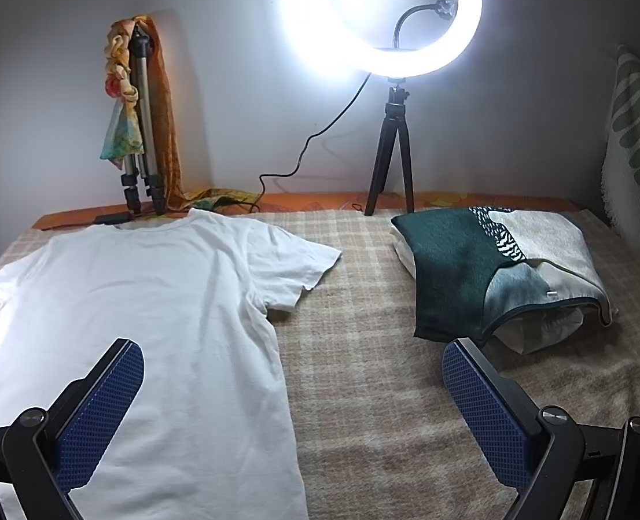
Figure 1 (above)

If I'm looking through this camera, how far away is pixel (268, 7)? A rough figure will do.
Somewhere near 0.44 meters.
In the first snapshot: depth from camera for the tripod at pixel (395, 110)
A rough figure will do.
That's 0.50 meters.
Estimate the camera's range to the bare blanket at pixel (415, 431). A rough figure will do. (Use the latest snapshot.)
Close to 0.27 meters.
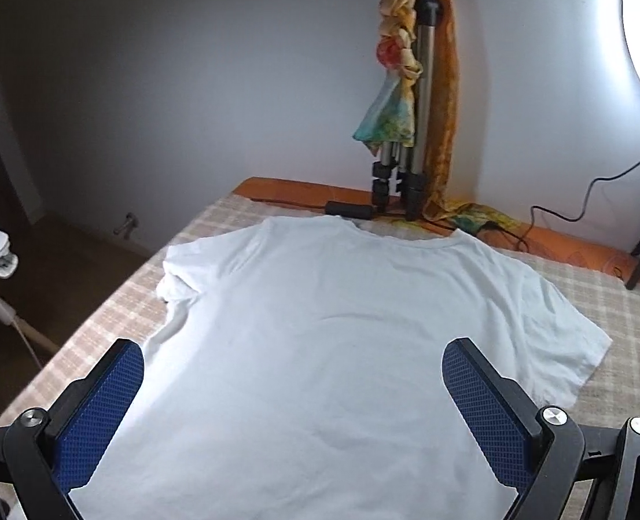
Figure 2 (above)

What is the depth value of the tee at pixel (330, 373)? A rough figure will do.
The tee at pixel (330, 373) sits about 0.31 meters away.
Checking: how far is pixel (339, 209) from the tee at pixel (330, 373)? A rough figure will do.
~0.27 meters
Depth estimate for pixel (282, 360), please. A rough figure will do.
It's roughly 0.33 meters from the lens.
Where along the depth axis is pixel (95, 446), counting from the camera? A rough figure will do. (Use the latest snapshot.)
Roughly 0.07 meters.
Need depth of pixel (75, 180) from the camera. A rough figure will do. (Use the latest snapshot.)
Maybe 0.96 meters.
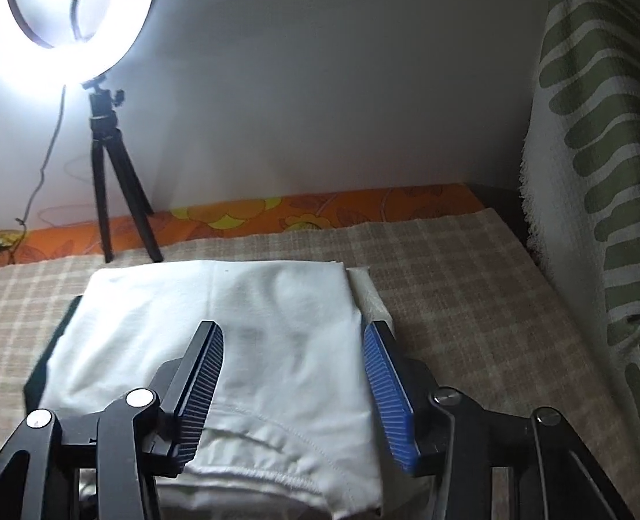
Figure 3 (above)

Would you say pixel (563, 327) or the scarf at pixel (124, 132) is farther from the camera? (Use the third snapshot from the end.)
The scarf at pixel (124, 132) is deeper.
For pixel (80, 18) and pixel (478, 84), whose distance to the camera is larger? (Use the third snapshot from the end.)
Pixel (478, 84) lies farther out.
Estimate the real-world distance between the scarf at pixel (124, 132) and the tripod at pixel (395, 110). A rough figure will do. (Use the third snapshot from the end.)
Estimated: 0.42 meters.
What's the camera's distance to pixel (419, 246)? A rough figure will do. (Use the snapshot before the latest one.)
It's 0.44 meters away.
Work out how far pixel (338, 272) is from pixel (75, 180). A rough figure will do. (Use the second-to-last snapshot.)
I get 1.02 meters.
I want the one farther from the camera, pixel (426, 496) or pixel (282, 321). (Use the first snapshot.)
Pixel (282, 321) lies farther out.
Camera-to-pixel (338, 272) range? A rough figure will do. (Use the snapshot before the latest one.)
Estimated at 0.42 meters.
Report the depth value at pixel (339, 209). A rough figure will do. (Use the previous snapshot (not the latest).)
About 0.51 meters from the camera.
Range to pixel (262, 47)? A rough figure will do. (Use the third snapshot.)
Estimated at 0.34 meters.
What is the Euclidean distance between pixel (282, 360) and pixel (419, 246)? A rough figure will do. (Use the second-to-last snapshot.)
Looks like 0.23 meters.
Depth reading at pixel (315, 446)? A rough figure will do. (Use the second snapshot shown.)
Depth: 0.26 meters.
